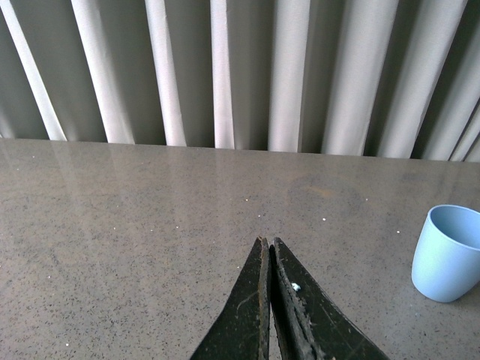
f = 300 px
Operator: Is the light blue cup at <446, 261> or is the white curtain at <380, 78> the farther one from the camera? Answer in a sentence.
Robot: Between the light blue cup at <446, 261> and the white curtain at <380, 78>, the more distant from the lens is the white curtain.
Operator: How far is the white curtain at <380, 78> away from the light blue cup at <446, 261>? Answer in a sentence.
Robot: The real-world distance between the white curtain at <380, 78> and the light blue cup at <446, 261> is approximately 41.4 centimetres.
